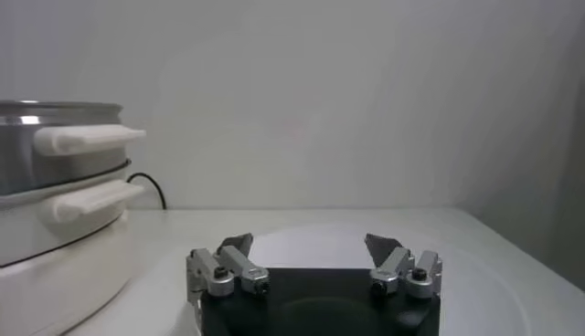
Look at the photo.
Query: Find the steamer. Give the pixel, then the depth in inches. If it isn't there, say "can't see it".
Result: (37, 183), 10.0 inches
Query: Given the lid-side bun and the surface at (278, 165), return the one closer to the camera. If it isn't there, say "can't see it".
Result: can't see it
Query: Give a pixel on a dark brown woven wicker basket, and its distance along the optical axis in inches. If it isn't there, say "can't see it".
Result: can't see it
